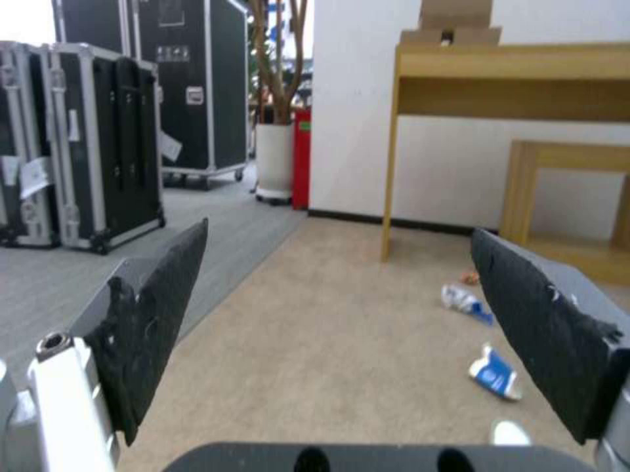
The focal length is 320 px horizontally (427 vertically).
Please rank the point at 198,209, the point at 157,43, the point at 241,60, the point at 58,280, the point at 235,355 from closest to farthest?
the point at 235,355, the point at 58,280, the point at 198,209, the point at 157,43, the point at 241,60

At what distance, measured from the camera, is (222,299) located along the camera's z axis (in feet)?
3.90

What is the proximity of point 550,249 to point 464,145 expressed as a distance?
661 millimetres

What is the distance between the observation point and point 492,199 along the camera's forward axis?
191.8 cm

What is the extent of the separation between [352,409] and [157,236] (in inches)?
54.83

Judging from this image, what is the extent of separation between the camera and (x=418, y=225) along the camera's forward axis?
2.05m

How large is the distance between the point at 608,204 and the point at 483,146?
0.69 meters

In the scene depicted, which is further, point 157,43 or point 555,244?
point 157,43

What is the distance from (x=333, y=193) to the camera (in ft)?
7.07

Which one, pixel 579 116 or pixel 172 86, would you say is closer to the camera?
pixel 579 116

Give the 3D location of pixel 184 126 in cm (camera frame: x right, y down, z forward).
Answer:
(-108.4, -70.2, 266.5)

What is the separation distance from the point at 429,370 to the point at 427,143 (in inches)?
53.52

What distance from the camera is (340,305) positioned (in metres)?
1.17

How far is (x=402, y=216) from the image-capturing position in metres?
2.07

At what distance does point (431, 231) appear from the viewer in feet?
6.68

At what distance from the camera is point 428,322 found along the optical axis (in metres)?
1.08

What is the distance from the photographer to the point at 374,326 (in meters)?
1.06

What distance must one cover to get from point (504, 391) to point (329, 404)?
429mm

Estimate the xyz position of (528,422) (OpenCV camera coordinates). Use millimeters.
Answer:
(486, 315, 724)

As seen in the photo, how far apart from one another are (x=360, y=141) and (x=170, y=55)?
167.8 cm

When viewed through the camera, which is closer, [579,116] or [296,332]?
[296,332]

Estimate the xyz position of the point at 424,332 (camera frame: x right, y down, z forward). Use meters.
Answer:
(0.353, 0.227, 1.029)

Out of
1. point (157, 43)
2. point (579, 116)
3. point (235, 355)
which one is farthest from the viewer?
point (157, 43)
